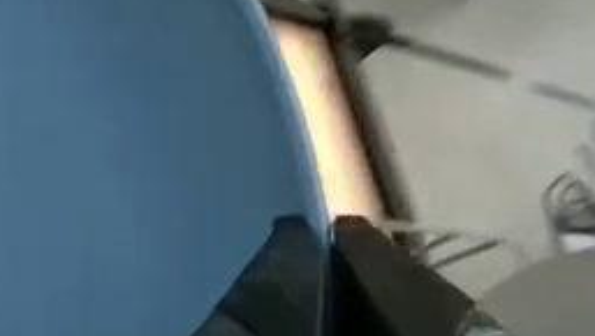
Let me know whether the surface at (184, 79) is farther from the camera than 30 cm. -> no
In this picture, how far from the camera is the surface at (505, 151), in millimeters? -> It's about 2586 mm away.
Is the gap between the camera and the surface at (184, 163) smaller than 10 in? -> yes
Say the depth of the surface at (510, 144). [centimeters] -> Roughly 263.9 cm.
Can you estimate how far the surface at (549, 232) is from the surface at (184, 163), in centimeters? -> That's roughly 253.4 cm.
